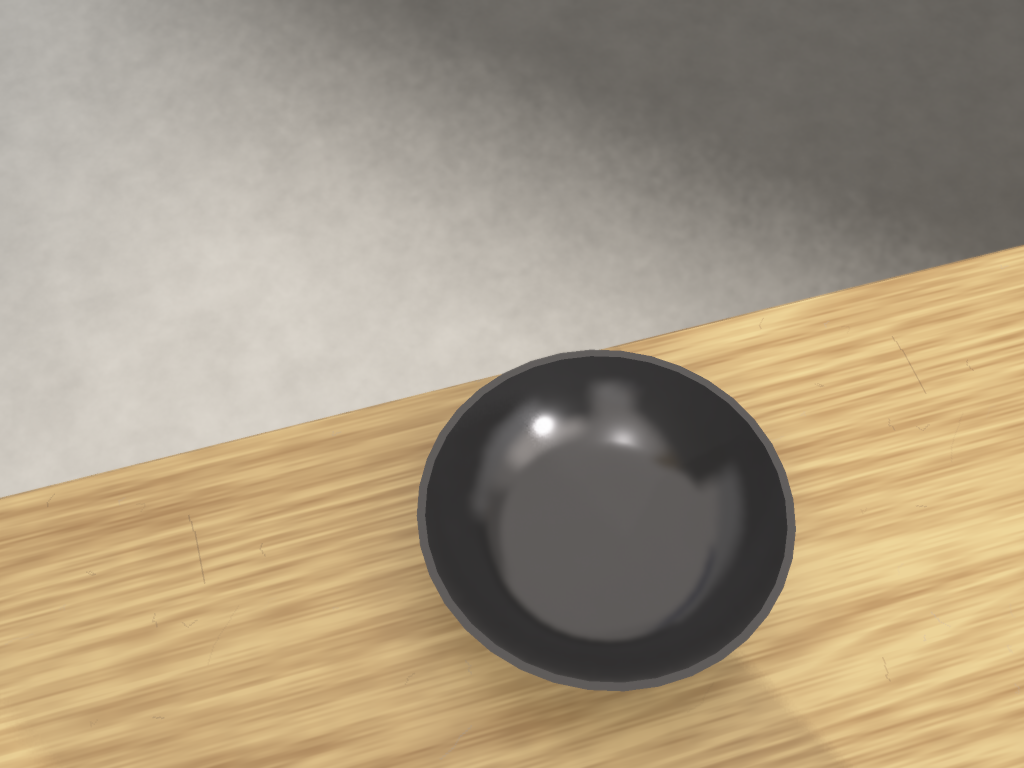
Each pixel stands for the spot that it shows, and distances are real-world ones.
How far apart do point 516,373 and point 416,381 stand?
1.15 metres

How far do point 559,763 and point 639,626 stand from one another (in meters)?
0.06

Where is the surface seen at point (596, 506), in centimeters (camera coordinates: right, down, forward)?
(3.3, 4.7, 51.2)

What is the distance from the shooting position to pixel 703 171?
1830 mm

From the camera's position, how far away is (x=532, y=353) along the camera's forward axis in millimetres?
1671

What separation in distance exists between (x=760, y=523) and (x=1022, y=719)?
0.11 meters

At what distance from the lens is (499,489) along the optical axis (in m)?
0.51

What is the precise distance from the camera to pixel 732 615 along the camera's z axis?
0.47 meters

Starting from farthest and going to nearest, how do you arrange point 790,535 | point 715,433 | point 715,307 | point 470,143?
point 470,143, point 715,307, point 715,433, point 790,535

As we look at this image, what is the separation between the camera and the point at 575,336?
168.5 centimetres

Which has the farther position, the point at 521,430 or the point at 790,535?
the point at 521,430

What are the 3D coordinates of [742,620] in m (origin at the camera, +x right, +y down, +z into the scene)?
(0.080, 0.082, 0.462)

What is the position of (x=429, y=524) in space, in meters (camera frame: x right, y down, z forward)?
(-0.029, 0.050, 0.475)

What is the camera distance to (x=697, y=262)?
1.75 m

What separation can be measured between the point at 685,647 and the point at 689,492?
6.7 cm

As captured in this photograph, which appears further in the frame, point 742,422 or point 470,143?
point 470,143

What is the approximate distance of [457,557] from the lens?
0.48 meters

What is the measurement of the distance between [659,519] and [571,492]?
35 millimetres

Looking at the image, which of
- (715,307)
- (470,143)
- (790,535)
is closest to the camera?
(790,535)

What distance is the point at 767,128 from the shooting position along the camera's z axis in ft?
6.14

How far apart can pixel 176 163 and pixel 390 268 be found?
13.84 inches

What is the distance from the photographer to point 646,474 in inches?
20.45

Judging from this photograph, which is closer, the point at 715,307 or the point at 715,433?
the point at 715,433
